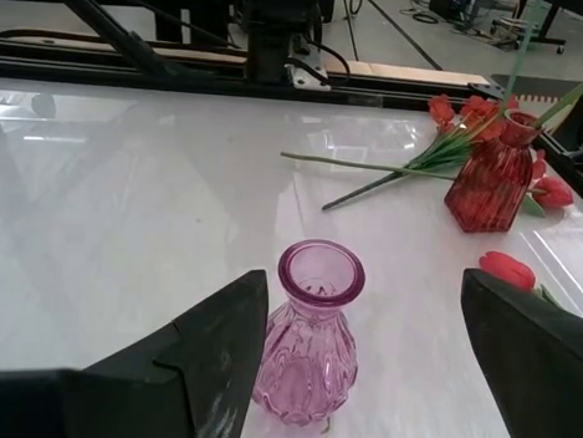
**Question:** Point (451, 45) vs point (290, 40): is the first one farther from the camera? (yes/no)
**Answer:** yes

**Question:** what depth is point (477, 49) at
Use cm. A rough figure will do.
**Answer:** 380

**Question:** How much distance separates the camera from point (520, 120) in cm? A rough figure will do.
**Answer:** 33

**Question:** Does point (423, 171) sit beyond the 70 centimeters mark from the camera? (yes/no)
**Answer:** no

**Question:** Give me the depth of point (510, 317). Use cm. A rough figure will do.
**Answer:** 8

**Question:** How far away does point (359, 44) sit from the point where this was shot in cm? A rough figure will do.
**Answer:** 350

